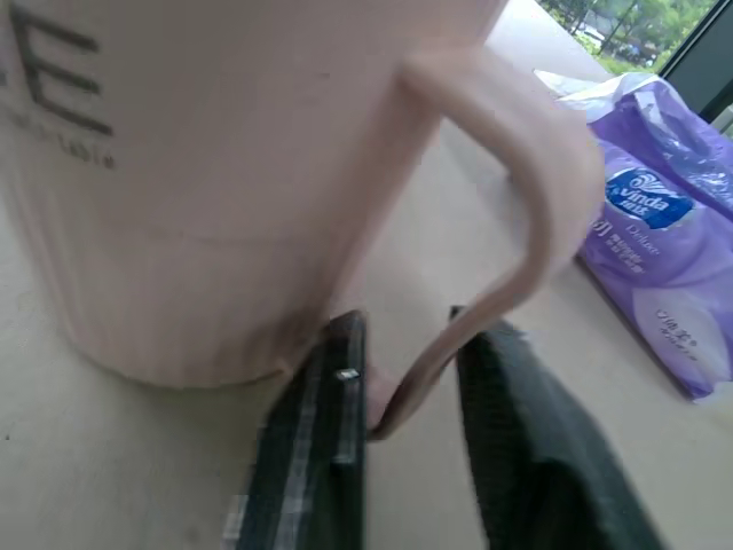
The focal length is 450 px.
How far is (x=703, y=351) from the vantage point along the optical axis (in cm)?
16.3

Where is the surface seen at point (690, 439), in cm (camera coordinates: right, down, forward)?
(11.7, 5.8, 15.8)

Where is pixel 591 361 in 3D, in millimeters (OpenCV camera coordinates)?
(86, 32, 167)

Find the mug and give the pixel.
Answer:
(228, 172)

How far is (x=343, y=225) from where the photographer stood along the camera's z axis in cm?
7.5

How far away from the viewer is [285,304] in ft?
0.278

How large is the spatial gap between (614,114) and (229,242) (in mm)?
211

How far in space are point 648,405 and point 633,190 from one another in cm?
8.3

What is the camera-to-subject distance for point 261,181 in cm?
6.2

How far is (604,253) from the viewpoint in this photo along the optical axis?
0.626 feet

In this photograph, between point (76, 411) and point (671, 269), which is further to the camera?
point (671, 269)

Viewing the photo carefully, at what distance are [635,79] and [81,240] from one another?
262 mm

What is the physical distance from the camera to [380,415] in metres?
0.090

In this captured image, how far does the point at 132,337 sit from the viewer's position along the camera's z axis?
0.287 ft

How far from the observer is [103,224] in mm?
65

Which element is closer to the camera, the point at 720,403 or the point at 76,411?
the point at 76,411

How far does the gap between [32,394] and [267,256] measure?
0.064 meters
